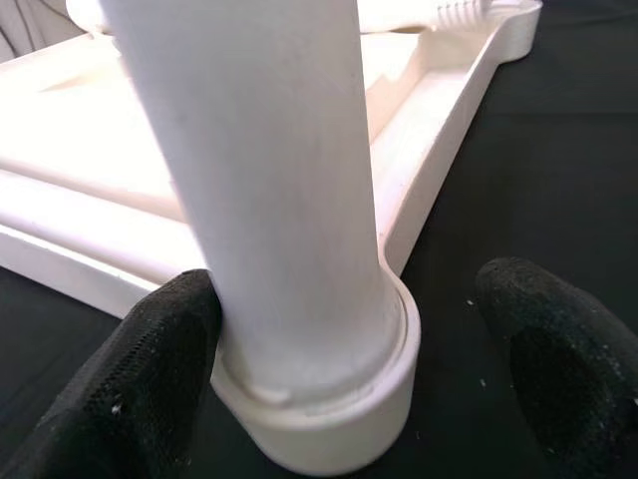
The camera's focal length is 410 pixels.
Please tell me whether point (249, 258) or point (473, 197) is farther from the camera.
My answer is point (473, 197).
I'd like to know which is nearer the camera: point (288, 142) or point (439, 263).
The nearer one is point (288, 142).
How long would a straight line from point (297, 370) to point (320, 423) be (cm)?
Approximately 1.2 centimeters.
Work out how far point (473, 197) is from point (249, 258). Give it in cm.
Roughly 15.7 centimeters.
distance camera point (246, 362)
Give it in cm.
Around 8.8 centimeters.
